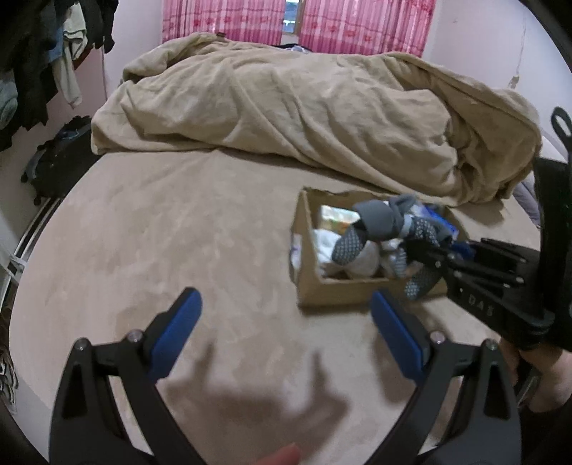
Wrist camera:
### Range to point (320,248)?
23.4 centimetres from the camera.

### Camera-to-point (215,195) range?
That's 31.9 centimetres.

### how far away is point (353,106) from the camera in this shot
About 33.5 centimetres from the camera.

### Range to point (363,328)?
21.1 centimetres or so.

